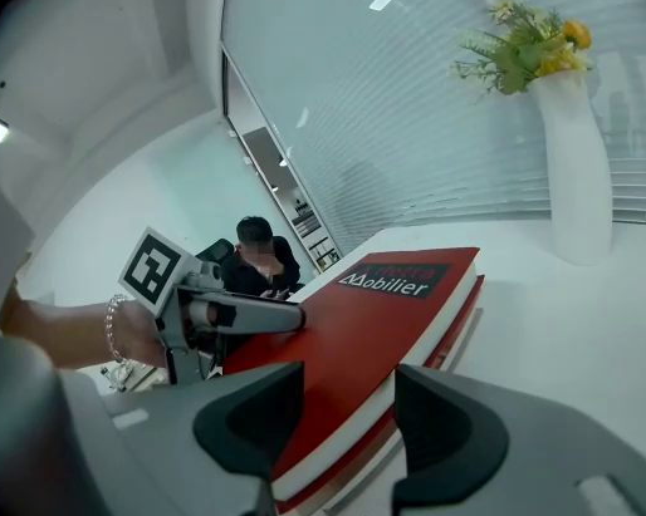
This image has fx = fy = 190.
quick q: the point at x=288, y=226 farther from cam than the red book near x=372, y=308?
Yes.

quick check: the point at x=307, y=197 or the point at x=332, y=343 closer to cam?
point at x=332, y=343

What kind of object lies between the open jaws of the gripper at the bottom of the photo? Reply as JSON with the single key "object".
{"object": "book"}

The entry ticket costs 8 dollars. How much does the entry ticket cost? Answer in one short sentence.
The entry ticket costs 8 dollars.

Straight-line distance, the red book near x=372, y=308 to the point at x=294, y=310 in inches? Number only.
2.7

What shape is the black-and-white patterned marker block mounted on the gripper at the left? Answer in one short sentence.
The marker block is shaped like a cube.

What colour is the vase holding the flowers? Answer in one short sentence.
The vase is white.

